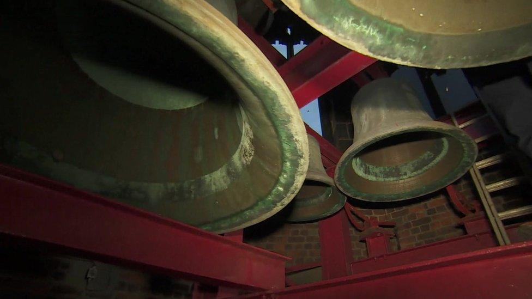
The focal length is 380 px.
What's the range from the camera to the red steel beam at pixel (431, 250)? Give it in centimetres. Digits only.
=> 297.7
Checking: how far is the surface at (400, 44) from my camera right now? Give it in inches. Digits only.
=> 46.6
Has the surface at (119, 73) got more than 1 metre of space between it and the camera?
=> yes
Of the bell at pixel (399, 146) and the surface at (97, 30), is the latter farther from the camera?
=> no
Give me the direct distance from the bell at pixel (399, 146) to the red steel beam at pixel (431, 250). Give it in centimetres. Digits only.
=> 97.8
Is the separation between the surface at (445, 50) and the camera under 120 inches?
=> yes
